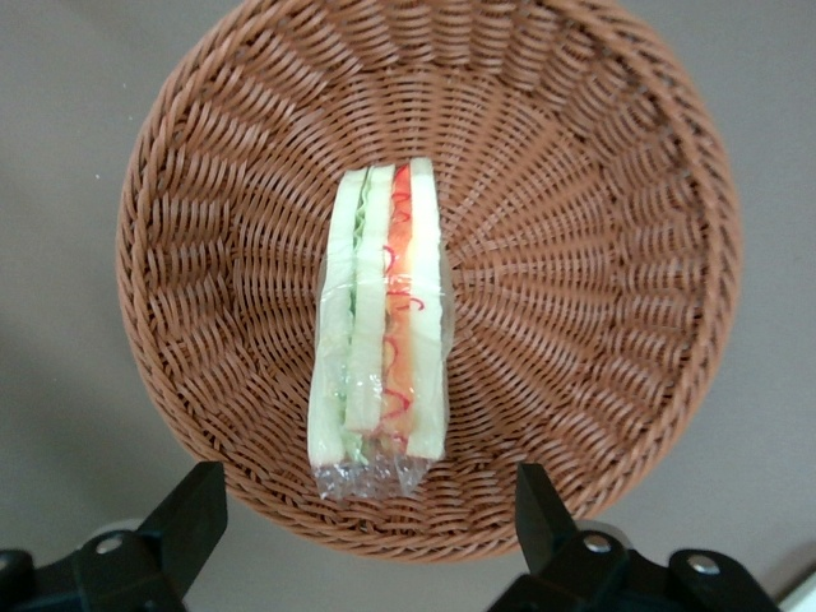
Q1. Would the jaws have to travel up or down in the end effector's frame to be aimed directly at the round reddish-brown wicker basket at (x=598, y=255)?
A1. Up

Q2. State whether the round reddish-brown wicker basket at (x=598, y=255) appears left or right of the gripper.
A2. Right

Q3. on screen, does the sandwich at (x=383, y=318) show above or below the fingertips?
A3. Above

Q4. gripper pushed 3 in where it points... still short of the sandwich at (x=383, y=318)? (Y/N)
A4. N

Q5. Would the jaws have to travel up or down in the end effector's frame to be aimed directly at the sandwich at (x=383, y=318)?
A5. Up

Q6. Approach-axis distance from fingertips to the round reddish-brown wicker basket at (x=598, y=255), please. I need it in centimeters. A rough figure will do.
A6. Approx. 12 cm

